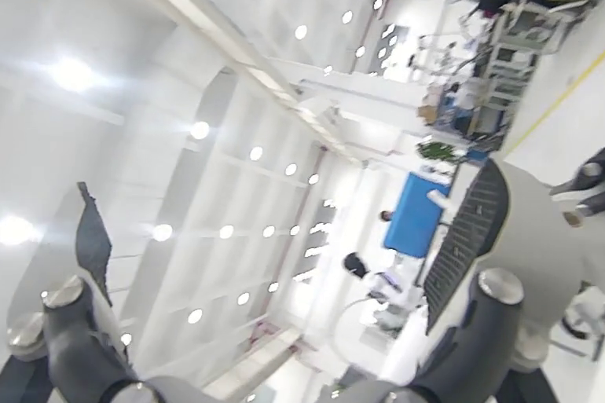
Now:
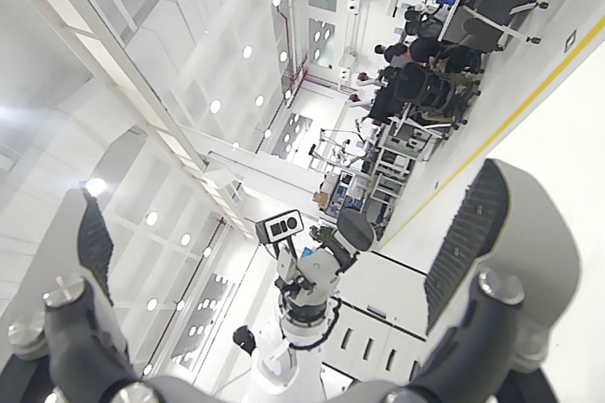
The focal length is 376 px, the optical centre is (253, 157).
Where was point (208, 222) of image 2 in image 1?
[311, 150]
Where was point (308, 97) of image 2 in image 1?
[401, 3]
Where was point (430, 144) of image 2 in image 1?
[559, 32]
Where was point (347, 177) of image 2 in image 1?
[455, 86]
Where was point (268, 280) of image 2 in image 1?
[376, 203]
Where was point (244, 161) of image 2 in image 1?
[339, 84]
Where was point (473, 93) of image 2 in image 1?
out of view
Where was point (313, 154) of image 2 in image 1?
[412, 65]
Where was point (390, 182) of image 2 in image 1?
[509, 84]
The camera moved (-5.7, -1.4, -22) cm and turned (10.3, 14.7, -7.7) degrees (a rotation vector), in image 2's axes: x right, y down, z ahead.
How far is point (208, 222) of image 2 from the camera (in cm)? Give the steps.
Same point in image 1: (311, 150)
Lens distortion: small
With the camera's turn undone = (311, 150) rotated by (-10.3, -14.7, 7.7) degrees = (210, 220)
Shift in x = 210 - 208 = 2 px, too small to triangulate
Estimated depth ≈ 702.8 cm
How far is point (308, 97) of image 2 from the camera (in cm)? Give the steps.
Same point in image 1: (401, 3)
Lens distortion: small
With the camera's turn undone = (401, 3) rotated by (-10.3, -14.7, 7.7) degrees = (306, 97)
Shift in x = 306 - 308 = -2 px, too small to triangulate
Estimated depth ≈ 668.5 cm
